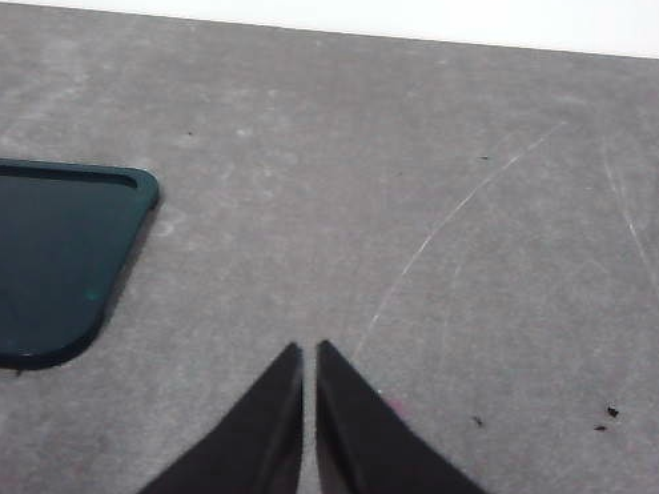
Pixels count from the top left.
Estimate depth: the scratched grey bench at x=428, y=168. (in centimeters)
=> 43.9 cm.
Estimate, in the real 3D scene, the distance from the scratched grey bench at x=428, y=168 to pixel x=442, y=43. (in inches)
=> 12.0 in.
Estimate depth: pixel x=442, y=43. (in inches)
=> 26.9 in.
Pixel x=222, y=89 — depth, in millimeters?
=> 518 mm.
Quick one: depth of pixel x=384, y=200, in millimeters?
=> 396 mm.
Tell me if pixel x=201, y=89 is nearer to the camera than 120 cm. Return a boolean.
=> True
